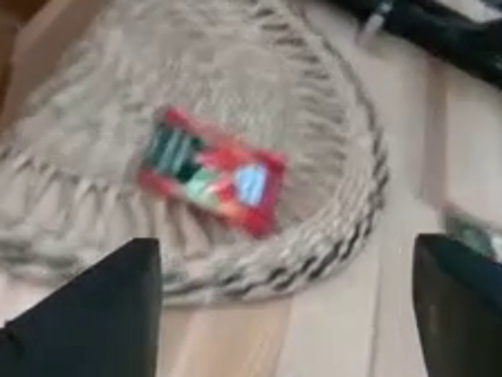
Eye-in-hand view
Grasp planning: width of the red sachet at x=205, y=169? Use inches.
3.0 in.
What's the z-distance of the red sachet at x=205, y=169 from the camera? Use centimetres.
39.1 cm.
